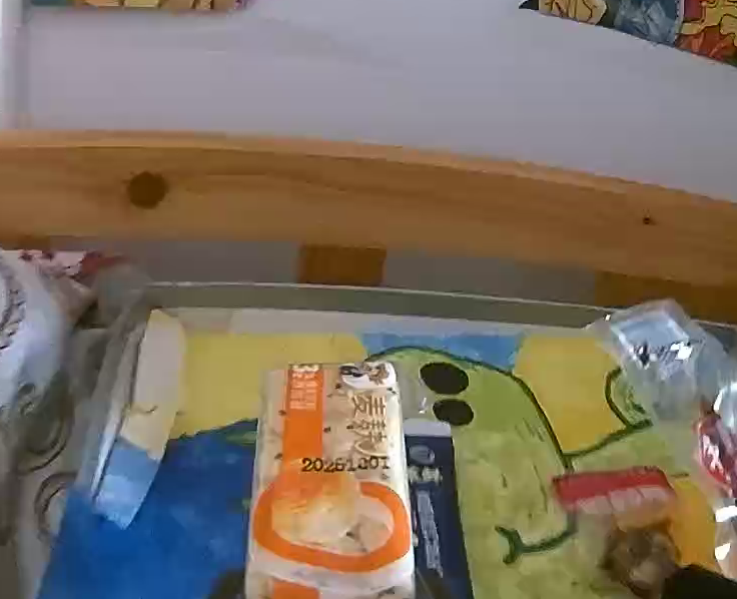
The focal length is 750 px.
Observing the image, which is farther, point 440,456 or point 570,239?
point 570,239

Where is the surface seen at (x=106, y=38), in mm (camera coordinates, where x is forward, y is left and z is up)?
(397, 149, 157)

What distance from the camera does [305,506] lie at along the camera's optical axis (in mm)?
145

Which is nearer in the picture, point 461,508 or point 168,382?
point 461,508

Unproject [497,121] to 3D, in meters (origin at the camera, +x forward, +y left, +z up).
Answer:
(0.460, -0.082, 0.114)

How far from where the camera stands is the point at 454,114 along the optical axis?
0.45 m

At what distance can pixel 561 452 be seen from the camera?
35.7 centimetres

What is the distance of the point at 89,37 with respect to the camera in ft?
1.29

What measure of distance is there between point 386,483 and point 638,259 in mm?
335

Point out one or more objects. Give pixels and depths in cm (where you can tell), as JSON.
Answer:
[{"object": "dark blue packet", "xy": [429, 504]}, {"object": "grey tray", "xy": [424, 298], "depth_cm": 40.0}, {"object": "red-topped small packet", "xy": [614, 489], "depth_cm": 33.2}, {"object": "wooden rail", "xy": [223, 193], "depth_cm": 38.1}]

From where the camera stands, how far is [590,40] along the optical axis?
0.45 m

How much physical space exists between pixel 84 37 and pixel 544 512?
358 mm

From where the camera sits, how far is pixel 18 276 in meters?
0.33

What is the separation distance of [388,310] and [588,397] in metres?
0.12

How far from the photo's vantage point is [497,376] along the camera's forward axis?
1.282 ft

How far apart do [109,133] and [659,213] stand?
316 mm

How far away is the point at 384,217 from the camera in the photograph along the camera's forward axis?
403 mm

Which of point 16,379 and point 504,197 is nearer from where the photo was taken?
point 16,379
